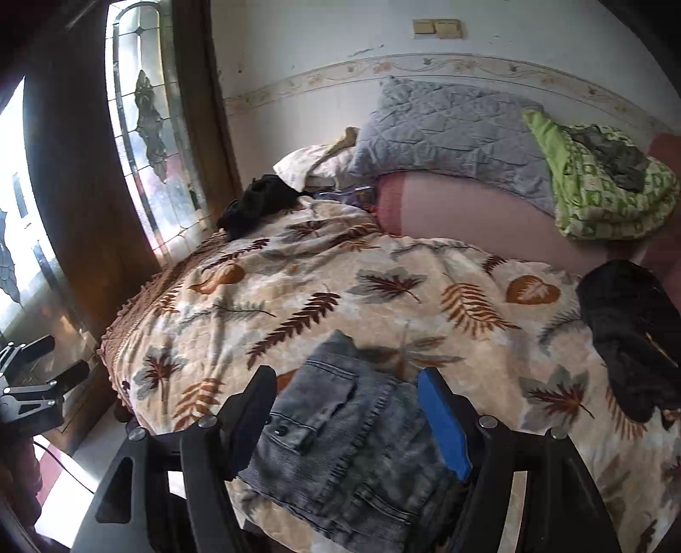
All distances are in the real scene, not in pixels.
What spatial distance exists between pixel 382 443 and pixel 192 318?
1.522ft

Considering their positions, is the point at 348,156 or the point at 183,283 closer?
the point at 183,283

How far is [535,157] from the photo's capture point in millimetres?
437

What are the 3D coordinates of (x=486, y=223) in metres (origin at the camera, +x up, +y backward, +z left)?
(0.202, -0.595, -0.372)

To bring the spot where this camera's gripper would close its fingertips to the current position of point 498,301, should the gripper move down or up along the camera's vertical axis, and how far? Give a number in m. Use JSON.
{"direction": "up", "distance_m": 0.033}

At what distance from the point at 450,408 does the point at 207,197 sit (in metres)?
1.378

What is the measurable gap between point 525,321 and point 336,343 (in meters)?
0.352

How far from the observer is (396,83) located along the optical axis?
62.3 cm

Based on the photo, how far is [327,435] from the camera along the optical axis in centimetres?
24.8

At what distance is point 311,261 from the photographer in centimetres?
61.1

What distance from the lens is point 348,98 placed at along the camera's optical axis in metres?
0.807

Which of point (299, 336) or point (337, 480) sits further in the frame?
point (299, 336)

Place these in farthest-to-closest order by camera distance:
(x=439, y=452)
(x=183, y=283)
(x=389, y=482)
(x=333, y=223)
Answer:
(x=333, y=223) > (x=183, y=283) > (x=439, y=452) > (x=389, y=482)

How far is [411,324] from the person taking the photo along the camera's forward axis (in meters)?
0.440

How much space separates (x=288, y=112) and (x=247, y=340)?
3.505 ft

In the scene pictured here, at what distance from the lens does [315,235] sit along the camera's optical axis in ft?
2.351

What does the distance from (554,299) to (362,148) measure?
0.639 metres

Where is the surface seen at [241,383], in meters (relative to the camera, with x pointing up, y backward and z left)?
(-0.129, -0.372, 0.161)

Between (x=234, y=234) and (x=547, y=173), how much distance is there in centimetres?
92.8

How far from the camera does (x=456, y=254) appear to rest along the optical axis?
0.593m

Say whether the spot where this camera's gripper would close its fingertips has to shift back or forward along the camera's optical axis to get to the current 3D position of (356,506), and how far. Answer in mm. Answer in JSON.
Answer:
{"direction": "forward", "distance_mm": 63}

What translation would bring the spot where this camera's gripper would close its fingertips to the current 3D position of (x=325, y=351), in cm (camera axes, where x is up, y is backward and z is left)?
(-3.2, -21.6, 2.7)

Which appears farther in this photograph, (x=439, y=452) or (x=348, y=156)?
(x=348, y=156)

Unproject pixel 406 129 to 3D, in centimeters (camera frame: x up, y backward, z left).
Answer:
(46.4, -58.9, -16.6)

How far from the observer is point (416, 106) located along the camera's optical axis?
597 mm

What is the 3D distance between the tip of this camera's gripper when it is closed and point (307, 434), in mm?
164

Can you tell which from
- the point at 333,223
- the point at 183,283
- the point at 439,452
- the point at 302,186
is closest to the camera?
the point at 439,452
